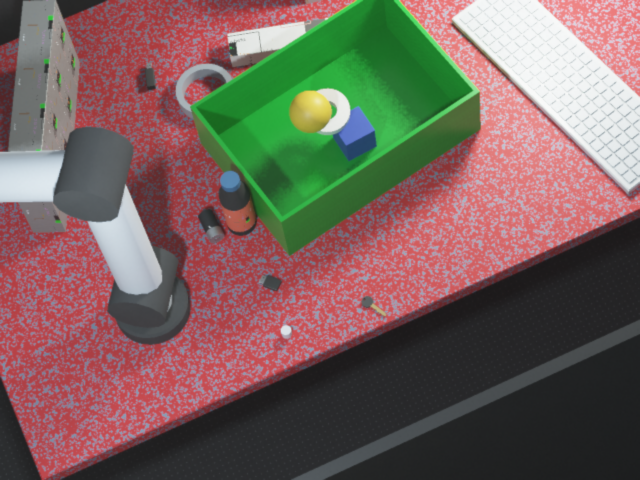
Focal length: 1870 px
The distance between the camera and the bottle at <236, 204> comes out to 9.5 feet.
The distance between the camera and the surface at <547, 60> comes out to 10.1 feet.
The distance between the camera and the surface at <509, 19> comes out to 10.2 feet.
